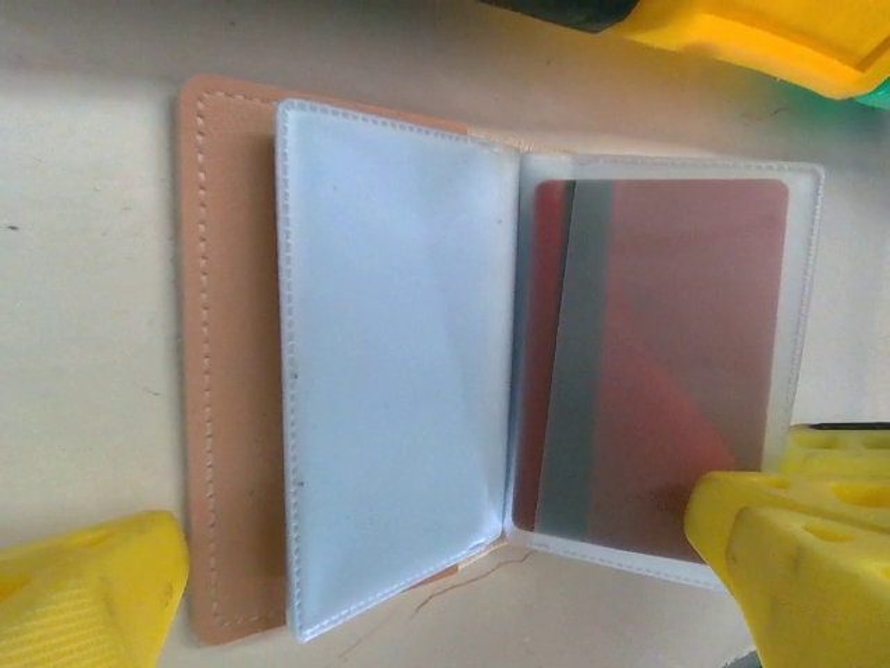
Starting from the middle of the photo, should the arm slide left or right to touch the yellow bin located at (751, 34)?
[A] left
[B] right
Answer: [B] right
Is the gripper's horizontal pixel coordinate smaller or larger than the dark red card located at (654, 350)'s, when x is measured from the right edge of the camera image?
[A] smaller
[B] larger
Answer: [B] larger
